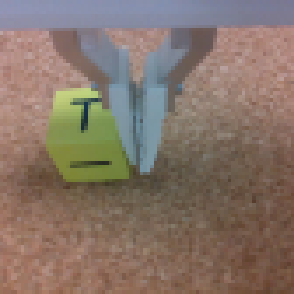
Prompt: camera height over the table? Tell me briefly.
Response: It's 16.4 cm up.

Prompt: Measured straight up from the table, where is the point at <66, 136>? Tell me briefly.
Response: It's 2.8 cm up.

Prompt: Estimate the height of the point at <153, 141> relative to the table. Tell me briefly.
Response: Its height is 3.5 cm.

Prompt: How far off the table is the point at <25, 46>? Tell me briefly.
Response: It's 0.0 cm up.

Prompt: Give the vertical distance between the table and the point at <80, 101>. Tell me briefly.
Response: It's 3.0 cm up.

